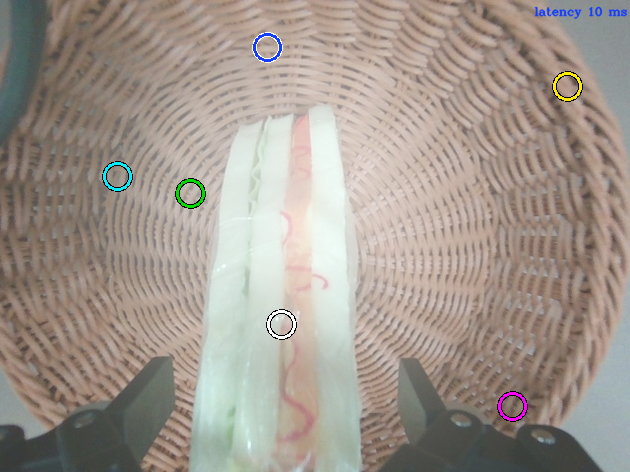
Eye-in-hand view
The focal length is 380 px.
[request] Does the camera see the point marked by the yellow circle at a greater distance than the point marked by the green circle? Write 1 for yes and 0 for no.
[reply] 0
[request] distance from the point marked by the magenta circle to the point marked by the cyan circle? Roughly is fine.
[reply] 9 in
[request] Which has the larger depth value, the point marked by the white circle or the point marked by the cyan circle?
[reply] the point marked by the cyan circle
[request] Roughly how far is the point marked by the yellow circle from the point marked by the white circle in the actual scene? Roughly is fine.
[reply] 5 in
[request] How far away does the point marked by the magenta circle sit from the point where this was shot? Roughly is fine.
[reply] 7 in
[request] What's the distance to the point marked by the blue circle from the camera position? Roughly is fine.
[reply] 7 in
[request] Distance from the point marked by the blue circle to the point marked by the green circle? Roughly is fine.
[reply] 3 in
